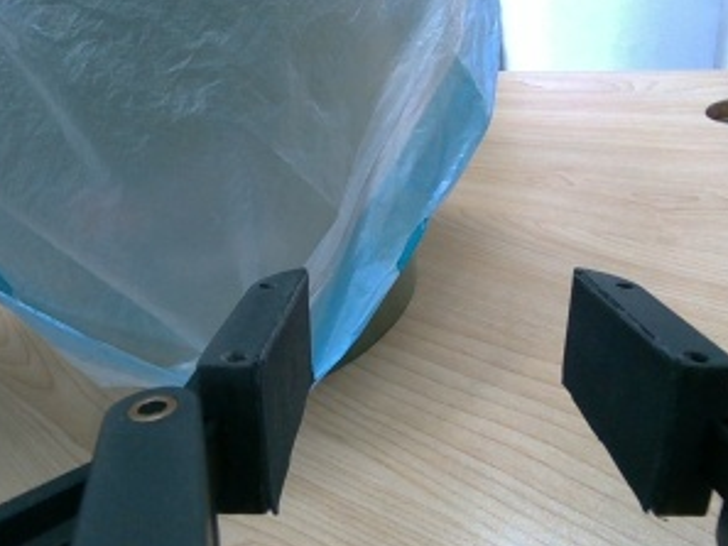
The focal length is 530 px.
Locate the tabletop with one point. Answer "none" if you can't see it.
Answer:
(614, 206)
